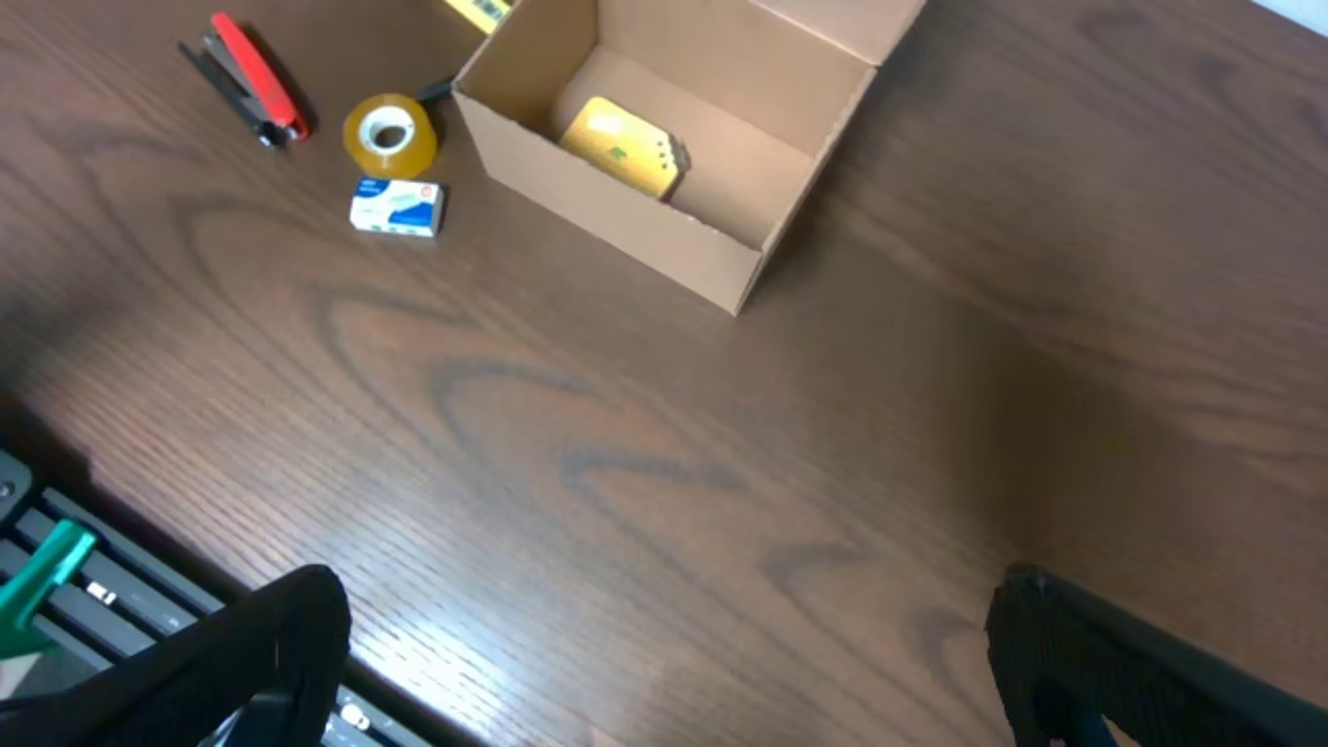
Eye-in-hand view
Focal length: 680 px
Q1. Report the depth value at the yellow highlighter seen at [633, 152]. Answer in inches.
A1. 17.4in

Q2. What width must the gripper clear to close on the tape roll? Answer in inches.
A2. 2.3in

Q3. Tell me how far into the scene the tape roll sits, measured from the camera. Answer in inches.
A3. 17.6in

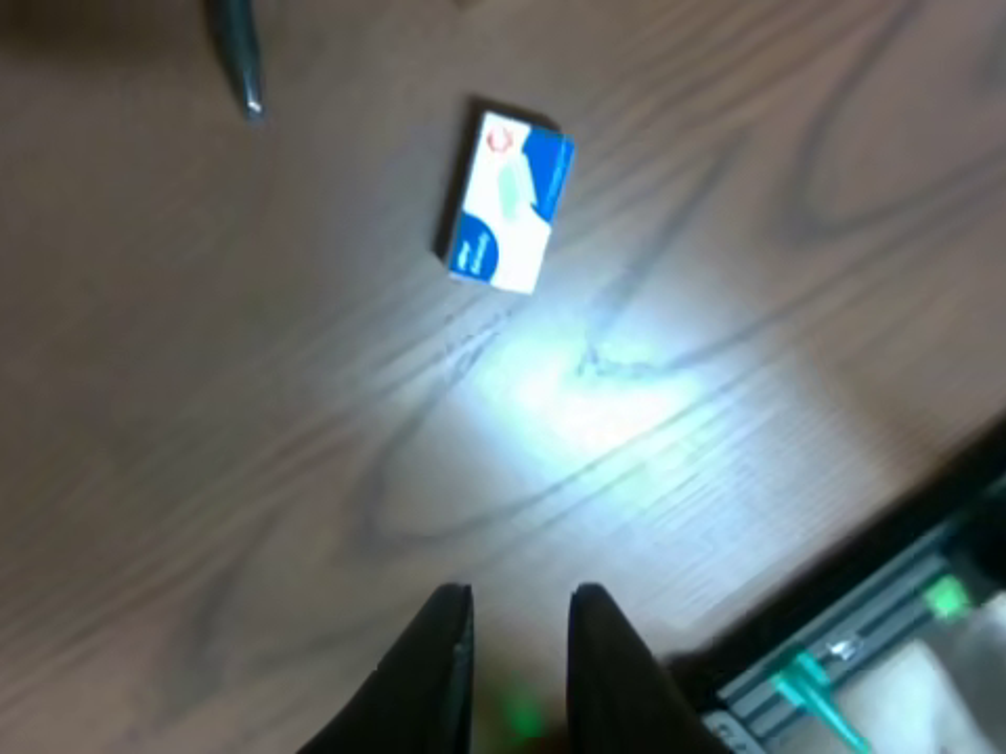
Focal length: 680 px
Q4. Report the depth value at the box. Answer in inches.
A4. 8.3in

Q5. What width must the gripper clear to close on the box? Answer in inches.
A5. 1.2in

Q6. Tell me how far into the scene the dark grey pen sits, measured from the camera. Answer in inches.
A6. 7.7in

